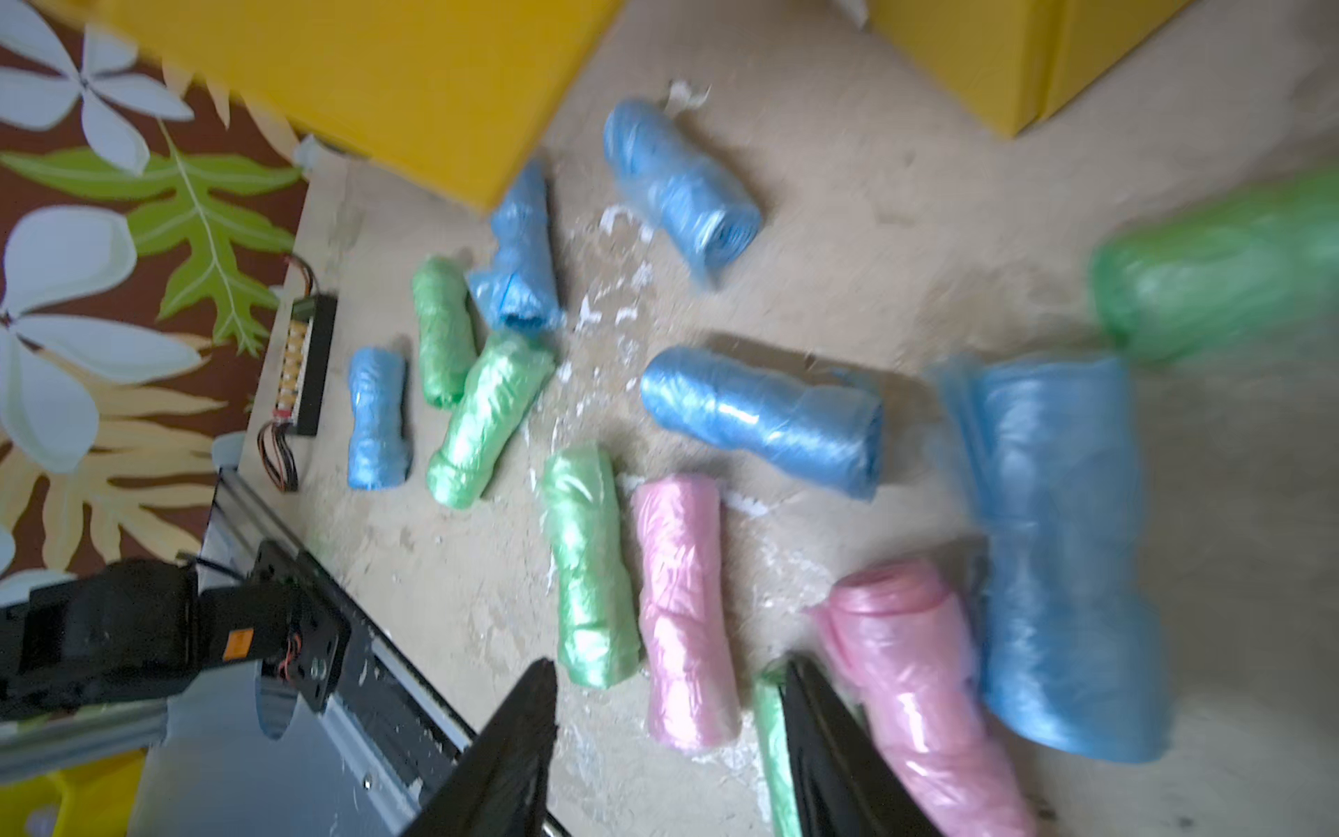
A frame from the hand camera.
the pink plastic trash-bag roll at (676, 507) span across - 1.4 inches
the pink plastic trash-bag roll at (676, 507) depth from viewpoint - 7.9 inches
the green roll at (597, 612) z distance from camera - 8.7 inches
